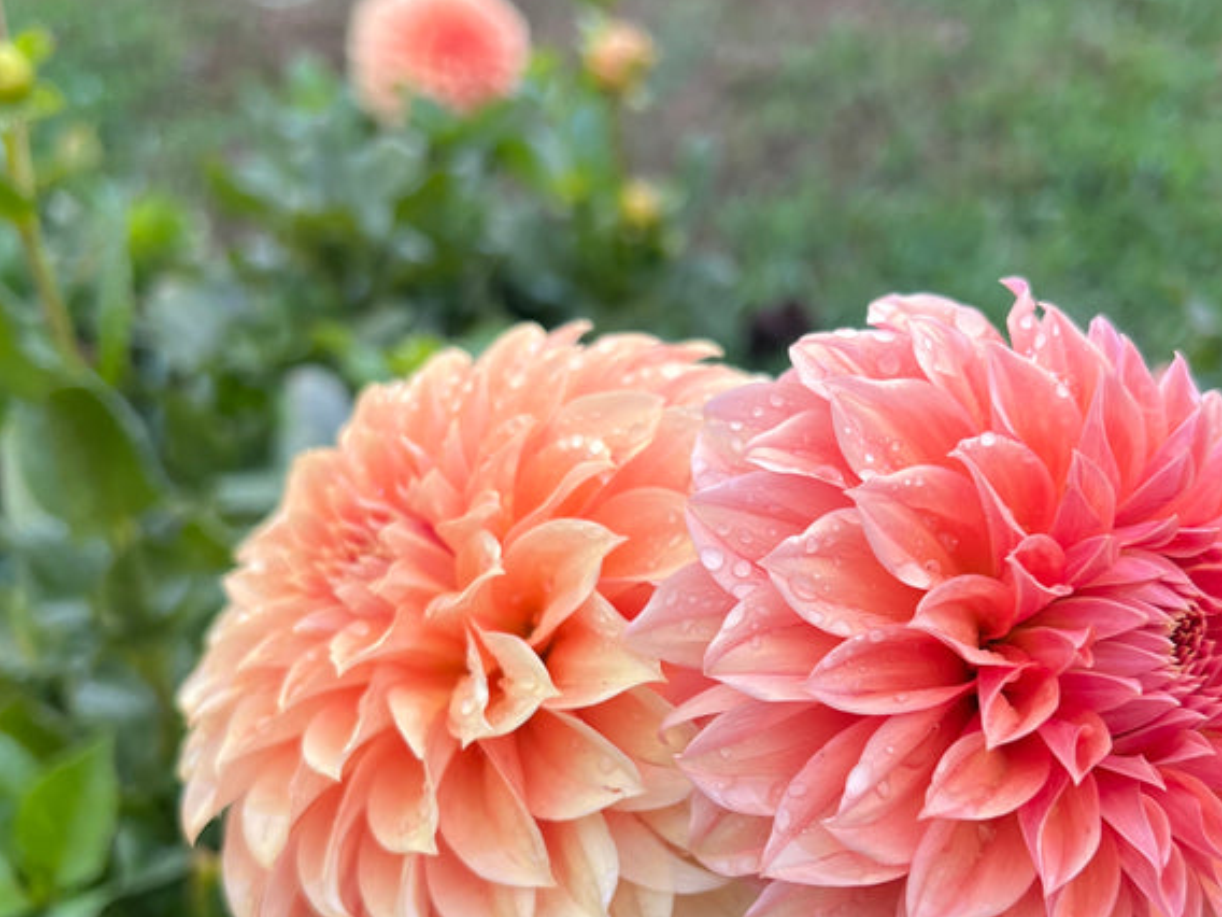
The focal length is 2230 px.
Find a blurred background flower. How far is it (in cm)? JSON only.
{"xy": [435, 41], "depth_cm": 97.8}
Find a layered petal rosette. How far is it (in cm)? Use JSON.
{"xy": [474, 735], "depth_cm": 38.1}
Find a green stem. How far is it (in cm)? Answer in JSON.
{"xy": [13, 130], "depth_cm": 59.7}
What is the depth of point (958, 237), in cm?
127.2
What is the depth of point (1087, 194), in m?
1.332
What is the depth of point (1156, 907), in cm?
34.5
